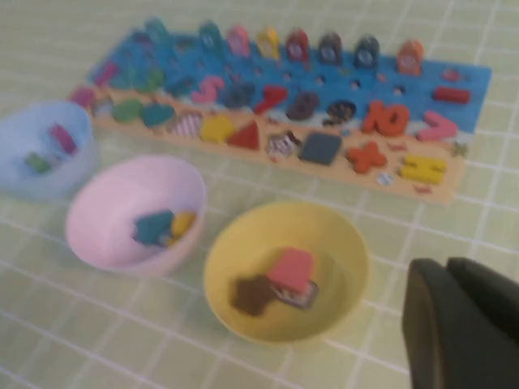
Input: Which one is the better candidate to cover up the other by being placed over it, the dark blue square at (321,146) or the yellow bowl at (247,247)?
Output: The yellow bowl.
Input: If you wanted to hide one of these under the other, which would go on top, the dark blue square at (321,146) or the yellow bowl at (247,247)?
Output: The yellow bowl.
